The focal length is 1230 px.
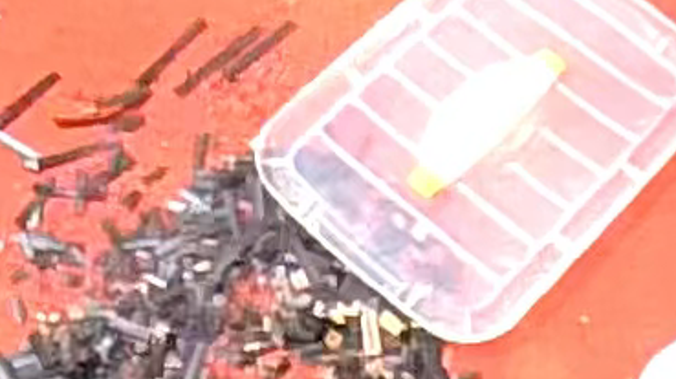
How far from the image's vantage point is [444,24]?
3.370 ft

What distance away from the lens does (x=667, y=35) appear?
102.6 cm

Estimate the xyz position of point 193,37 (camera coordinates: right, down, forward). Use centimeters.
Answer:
(-12.2, -12.8, 102.6)

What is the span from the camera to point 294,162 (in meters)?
0.951

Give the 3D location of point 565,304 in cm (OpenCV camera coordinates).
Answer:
(16.8, 8.5, 92.2)

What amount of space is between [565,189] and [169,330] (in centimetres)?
32.1

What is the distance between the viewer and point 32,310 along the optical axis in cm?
89.4

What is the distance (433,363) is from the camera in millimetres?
885

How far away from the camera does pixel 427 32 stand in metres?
1.024

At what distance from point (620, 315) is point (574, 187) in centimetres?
10.4

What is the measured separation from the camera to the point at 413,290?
2.980ft

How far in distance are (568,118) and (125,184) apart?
35.5 cm

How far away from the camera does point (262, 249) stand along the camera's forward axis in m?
0.922

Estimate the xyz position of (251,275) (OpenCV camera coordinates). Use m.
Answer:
(-0.064, 0.063, 0.912)

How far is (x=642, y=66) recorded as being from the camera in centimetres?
101.6

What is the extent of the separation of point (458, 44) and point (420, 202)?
0.150 meters

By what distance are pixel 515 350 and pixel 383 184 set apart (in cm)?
16.1
